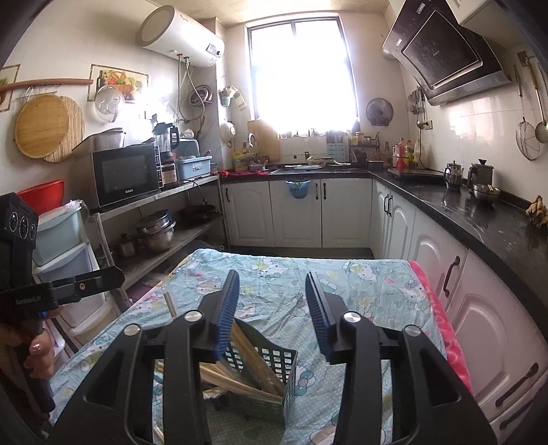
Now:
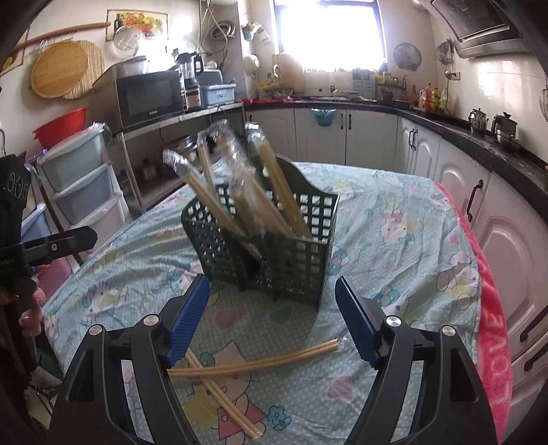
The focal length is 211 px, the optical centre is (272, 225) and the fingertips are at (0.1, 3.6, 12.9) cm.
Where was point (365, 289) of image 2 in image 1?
[328, 407]
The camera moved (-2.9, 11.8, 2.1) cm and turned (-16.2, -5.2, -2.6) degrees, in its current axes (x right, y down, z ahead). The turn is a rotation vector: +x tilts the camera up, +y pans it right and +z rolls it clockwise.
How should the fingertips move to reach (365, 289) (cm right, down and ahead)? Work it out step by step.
Same point in image 1: (328, 407)
Lens distortion: too large to triangulate
Depth ≈ 25.1 cm
Right of the camera ≈ 12.3 cm
Down from the camera ≈ 8.5 cm
Offset = (right, down, depth) - fingertips = (12.3, 8.5, 25.1) - (0.1, 3.6, 12.9) = (12.2, 4.9, 12.2) cm
Would closing now pinch that exact spot? no
